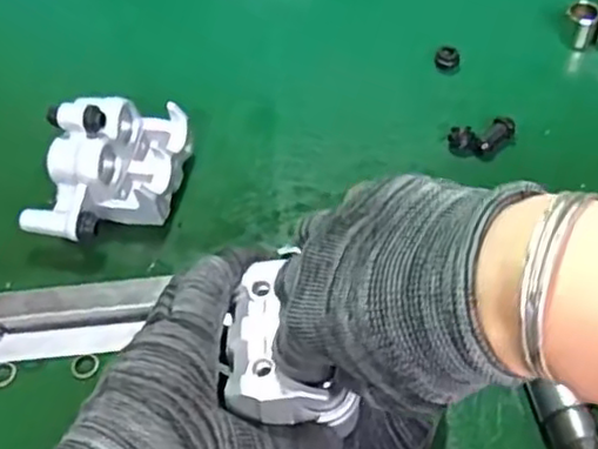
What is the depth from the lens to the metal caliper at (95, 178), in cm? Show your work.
Edges: (20, 227), (186, 114)
Physical size parallel to the image plane ≈ 12.6 cm
Size in the image = √((186 - 20)² + (227 - 114)²) = 201 px
Focal length ≈ 740 px
Distance = focal length × physical size / size in the image = 740 × 12.6 / 201 = 46.4 cm
